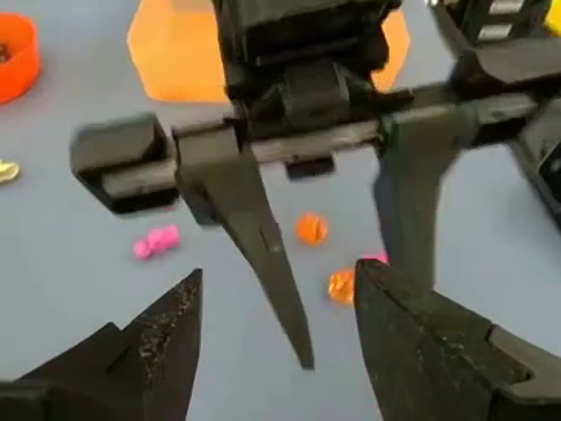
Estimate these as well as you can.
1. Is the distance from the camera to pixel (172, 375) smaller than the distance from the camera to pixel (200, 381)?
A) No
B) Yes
B
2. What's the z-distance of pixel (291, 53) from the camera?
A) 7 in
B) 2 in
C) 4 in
A
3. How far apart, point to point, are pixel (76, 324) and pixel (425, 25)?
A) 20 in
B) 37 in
A
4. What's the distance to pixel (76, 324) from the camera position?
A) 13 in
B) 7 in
A
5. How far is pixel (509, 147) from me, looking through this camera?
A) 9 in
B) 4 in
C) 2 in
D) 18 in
D
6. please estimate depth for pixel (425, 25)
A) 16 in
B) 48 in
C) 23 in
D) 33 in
C
